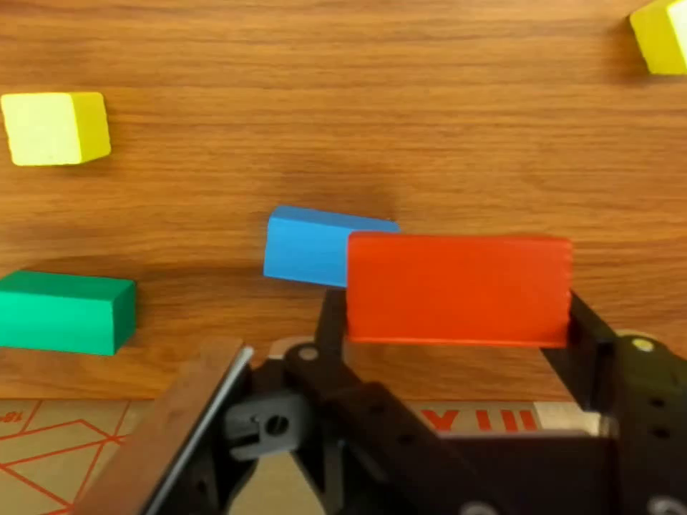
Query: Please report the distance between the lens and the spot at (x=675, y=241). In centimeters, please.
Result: 25.3
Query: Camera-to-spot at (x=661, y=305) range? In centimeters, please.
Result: 26.4
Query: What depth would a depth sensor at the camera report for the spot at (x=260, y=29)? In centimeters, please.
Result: 23.0
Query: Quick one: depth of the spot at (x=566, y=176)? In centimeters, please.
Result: 24.5
